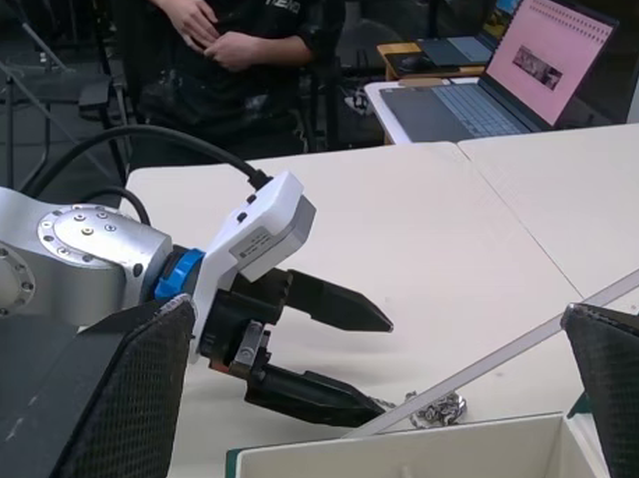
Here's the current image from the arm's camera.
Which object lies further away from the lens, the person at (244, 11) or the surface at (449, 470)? The person at (244, 11).
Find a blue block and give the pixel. No blue block in this image.
